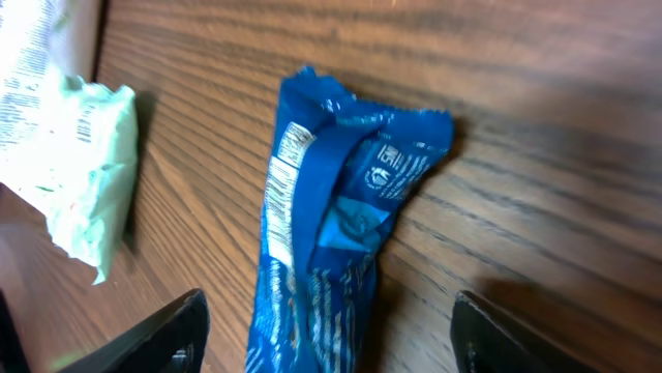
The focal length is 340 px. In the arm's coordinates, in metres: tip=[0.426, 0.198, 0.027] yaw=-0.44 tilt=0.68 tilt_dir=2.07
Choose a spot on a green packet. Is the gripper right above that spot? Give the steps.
Green packet: pixel (88, 139)
Spot straight below the gripper: (349, 294)
Offset right in the picture ≈ -0.177 m
Offset up in the picture ≈ 0.057 m
Picture right, in the arm's axes = (cos(yaw), sin(yaw)) = (cos(-0.44), sin(-0.44)) = (0.905, -0.426)
Picture up, in the arm's axes = (-sin(yaw), cos(yaw)) = (0.426, 0.905)
Move = offset right × picture right + offset up × picture up = -0.177 × (0.905, -0.426) + 0.057 × (0.426, 0.905) = (-0.136, 0.127) m
Target = tip + move = (0.426, 0.198) + (-0.136, 0.127) = (0.290, 0.325) m
Distance to move = √((-0.136)² + 0.127²) = 0.186 m
Lined up (within 0.02 m)? 0.186 ≥ 0.02, so no
